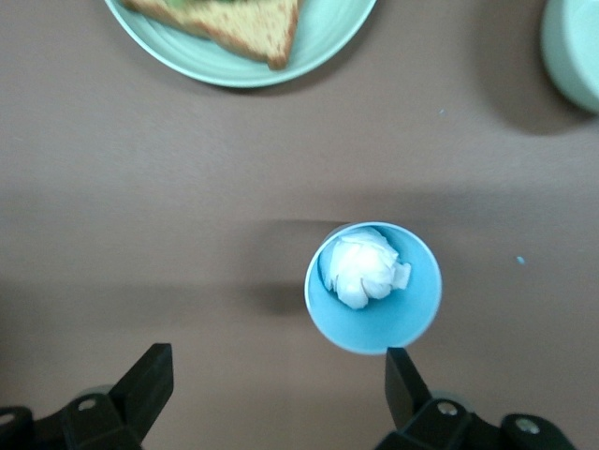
(1) Depth of the crumpled white wad from the viewer, in inches?
Solution: 9.7 inches
(2) Where along the depth axis is the spot at (373, 417), counting from the camera, in inches?
Solution: 12.1 inches
